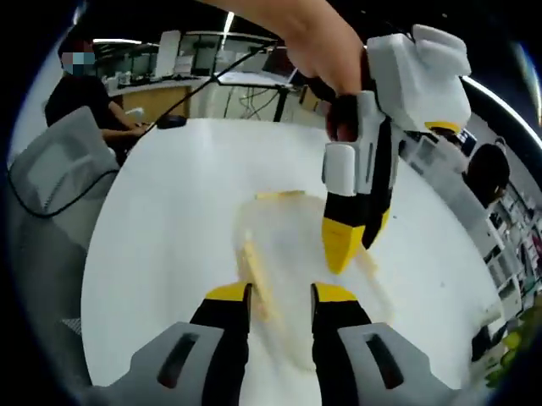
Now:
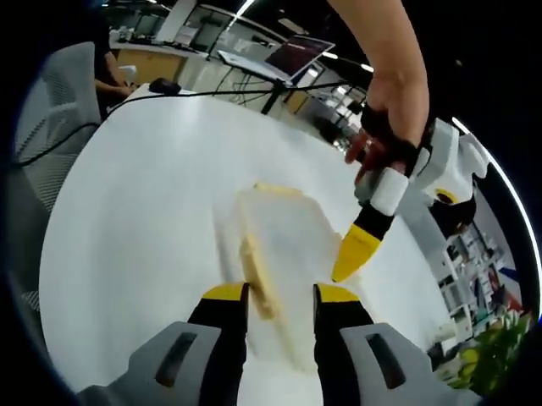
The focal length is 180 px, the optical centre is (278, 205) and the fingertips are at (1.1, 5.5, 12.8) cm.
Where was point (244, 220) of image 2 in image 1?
[242, 231]
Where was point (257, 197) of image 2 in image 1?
[256, 207]
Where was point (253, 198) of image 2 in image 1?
[252, 209]
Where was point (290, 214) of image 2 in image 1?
[289, 219]
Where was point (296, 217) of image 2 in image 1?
[297, 221]
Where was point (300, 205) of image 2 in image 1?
[301, 205]
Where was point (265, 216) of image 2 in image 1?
[264, 223]
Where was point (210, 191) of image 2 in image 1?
[222, 210]
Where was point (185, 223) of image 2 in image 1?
[201, 243]
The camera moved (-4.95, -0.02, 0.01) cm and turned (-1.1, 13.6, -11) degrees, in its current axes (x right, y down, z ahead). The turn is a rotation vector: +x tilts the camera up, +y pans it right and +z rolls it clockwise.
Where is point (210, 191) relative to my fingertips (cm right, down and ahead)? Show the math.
In image 1: (222, 210)
Lens distortion: small
With the camera's turn undone = (222, 210) rotated by (1.1, -13.6, 11) degrees = (171, 191)
Disparity in x = 171 - 210 = -39 px
Pixels from centre = 171 - 278 = -107 px
Depth = (focal length * move right - pixels from centre * move ahead) / disparity = (180 * (-4.95) - (-107) * 0.01) / (-39) = (-891 - (-1.07)) / (-39) = -889.93 / (-39) = 22.8 cm
Right of the camera ≈ -9.2 cm
Down from the camera ≈ -1.9 cm
From the fingertips = (right, down, depth) - fingertips = (-9.2, -1.9, 22.8) - (1.1, 5.5, 12.8) = (-10.3, -7.4, 10.0) cm
Between the fingers? no
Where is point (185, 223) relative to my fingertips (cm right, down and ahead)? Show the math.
In image 1: (201, 243)
Lens distortion: small
With the camera's turn undone = (201, 243) rotated by (1.1, -13.6, 11) degrees = (137, 223)
Disparity in x = 137 - 185 = -48 px
Pixels from centre = 137 - 278 = -141 px
Depth = (focal length * move right - pixels from centre * move ahead) / disparity = (180 * (-4.95) - (-141) * 0.01) / (-48) = (-891 - (-1.41)) / (-48) = -889.59 / (-48) = 18.5 cm
Right of the camera ≈ -10.7 cm
Down from the camera ≈ 2.0 cm
From the fingertips = (right, down, depth) - fingertips = (-10.7, 2.0, 18.5) - (1.1, 5.5, 12.8) = (-11.8, -3.5, 5.7) cm
Between the fingers? no
